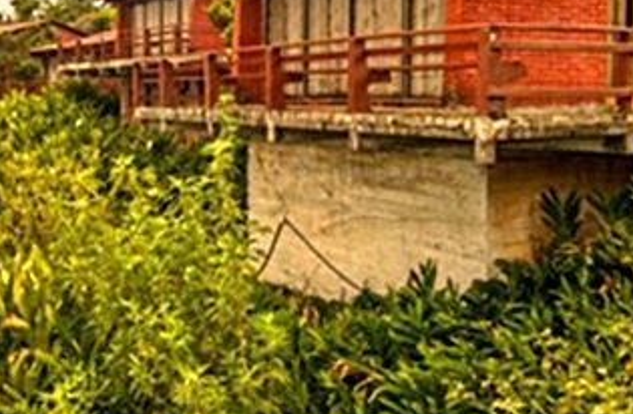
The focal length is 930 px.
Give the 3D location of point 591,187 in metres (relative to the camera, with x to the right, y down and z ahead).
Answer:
(3.08, -0.21, 10.49)

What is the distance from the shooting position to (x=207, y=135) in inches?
620

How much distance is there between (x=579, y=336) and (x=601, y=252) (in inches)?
59.7

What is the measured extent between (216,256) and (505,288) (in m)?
3.13

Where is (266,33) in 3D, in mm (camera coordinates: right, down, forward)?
(-856, -2950, 15832)

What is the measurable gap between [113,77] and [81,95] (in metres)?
1.48

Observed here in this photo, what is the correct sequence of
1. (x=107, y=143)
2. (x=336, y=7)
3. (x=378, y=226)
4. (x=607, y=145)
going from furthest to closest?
(x=107, y=143)
(x=336, y=7)
(x=378, y=226)
(x=607, y=145)

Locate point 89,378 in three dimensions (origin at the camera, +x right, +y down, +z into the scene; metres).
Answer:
(-1.83, 1.39, 7.45)

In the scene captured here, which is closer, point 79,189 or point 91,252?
point 91,252

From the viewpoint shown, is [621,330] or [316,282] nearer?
[621,330]

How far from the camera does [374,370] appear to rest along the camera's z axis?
8884 mm

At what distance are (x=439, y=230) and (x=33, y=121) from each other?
34.9 feet

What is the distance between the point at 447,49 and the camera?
9.34 meters

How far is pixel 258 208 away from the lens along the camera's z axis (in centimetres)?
1392

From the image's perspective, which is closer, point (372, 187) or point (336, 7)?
point (372, 187)

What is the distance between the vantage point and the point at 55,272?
28.3ft

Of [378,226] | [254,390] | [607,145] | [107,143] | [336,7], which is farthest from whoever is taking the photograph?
[107,143]

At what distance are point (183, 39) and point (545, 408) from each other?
842 inches

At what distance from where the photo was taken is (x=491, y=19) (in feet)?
37.4

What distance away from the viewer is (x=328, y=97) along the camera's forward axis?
14.0 meters

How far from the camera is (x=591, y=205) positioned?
1041 cm

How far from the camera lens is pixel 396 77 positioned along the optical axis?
42.5ft

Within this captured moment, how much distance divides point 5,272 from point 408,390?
3896mm
